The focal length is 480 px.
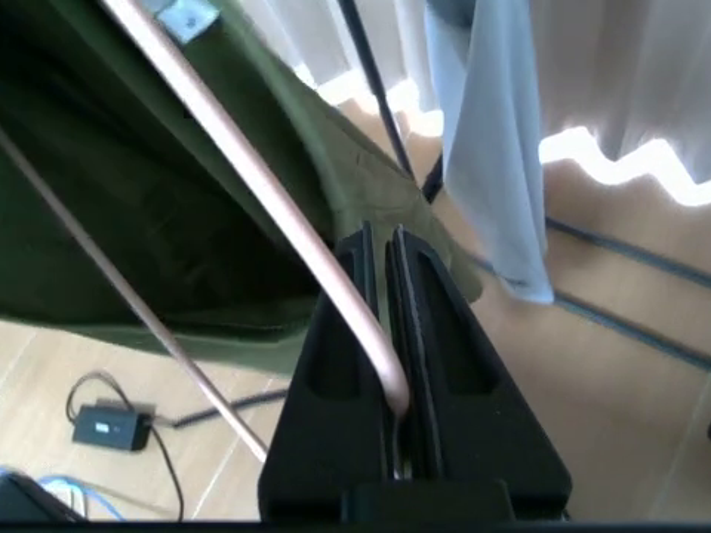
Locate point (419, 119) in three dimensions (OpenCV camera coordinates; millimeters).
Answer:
(160, -367, 1200)

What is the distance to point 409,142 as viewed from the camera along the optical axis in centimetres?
119.8

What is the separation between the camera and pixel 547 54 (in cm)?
85.3

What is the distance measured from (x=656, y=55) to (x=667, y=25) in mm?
65

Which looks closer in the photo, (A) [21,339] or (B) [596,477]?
(B) [596,477]

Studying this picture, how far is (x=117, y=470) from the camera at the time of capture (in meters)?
1.207

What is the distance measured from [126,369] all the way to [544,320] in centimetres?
105.5

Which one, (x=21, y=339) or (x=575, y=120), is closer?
(x=575, y=120)

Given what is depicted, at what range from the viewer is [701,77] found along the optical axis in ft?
2.624

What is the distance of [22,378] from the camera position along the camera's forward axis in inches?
54.30

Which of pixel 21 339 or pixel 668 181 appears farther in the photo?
pixel 21 339

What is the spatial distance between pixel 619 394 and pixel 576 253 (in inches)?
11.22

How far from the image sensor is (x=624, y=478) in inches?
33.93

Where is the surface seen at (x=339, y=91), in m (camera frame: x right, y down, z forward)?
(-0.041, -0.455, 1.245)

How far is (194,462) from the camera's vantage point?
1146mm

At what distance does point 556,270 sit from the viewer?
1007 mm

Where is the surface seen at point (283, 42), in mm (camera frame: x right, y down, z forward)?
(-171, -535, 1140)

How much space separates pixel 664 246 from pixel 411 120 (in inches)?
24.70

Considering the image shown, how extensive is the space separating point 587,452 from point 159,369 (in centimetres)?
101.2

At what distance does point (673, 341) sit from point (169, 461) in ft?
3.717

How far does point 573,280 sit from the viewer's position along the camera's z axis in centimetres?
98.5
